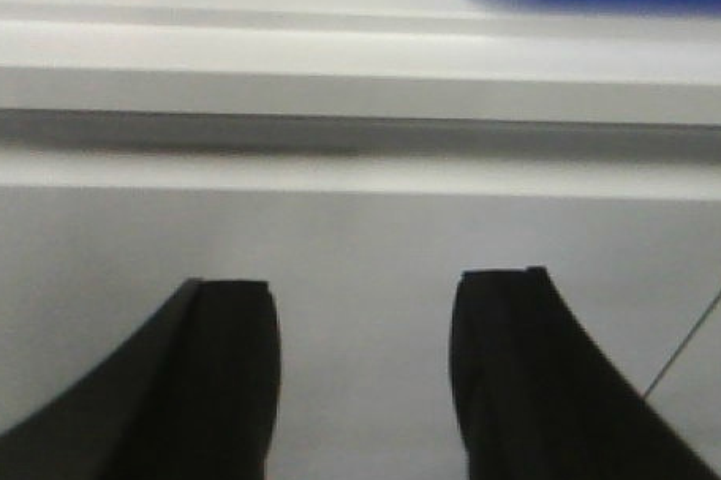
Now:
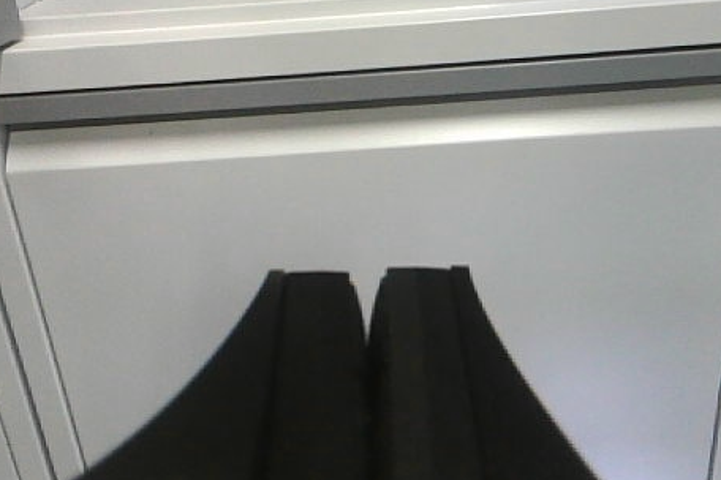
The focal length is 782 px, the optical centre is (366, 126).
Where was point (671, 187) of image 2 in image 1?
[662, 249]
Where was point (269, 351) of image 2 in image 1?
on the gripper
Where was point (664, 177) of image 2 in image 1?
[658, 241]
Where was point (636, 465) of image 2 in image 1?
hidden
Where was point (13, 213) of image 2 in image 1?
out of view
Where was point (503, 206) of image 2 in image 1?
[460, 254]
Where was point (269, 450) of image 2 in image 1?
on the gripper
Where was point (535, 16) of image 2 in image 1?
[546, 87]
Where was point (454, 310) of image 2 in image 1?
on the gripper
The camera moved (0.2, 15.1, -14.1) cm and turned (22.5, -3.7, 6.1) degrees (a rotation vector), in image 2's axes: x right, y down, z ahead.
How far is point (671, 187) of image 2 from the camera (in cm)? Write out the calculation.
Same point in image 1: (662, 249)
Lens distortion: small
Without the rotation = (662, 249) rotated by (-22.5, 3.7, -6.1) degrees = (804, 569)
Parallax in y = 569 − 187 = 382 px
Pixels from centre = 569 − 126 = 443 px
Depth = (focal length × move down − pixels from centre × move ahead) / parallax = (782 × 15.1 − 443 × (-14.1)) / 382 = (11808.2 − (-6246.3)) / 382 = 18054.5 / 382 = 47.3 cm
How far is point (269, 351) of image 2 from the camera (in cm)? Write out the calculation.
Same point in image 1: it moves with the camera, so can't triangulate
Depth by eye ≈ 9.0 cm
